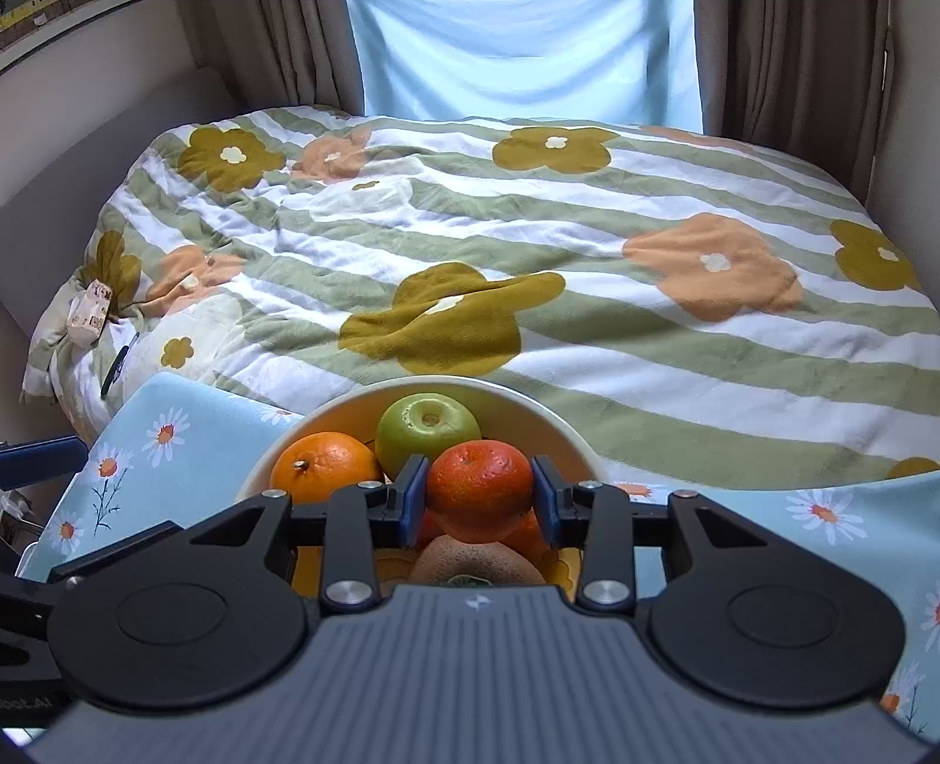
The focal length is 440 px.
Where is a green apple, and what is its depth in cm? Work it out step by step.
Position in the image: (422, 422)
Edges: (375, 449), (464, 407)
Size in the image = sqrt((464 - 375)^2 + (449 - 407)^2) = 98 px
Actual size ≈ 4.8 cm
Distance = focal length * actual size / size in the image = 440 * 4.8 / 98 = 21.6 cm
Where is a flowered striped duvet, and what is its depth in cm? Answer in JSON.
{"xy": [697, 298], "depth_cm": 52.8}
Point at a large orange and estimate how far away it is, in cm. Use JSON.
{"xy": [321, 462], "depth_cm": 19.3}
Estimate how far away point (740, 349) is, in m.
0.48
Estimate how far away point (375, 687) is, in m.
0.04
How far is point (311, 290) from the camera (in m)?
0.69
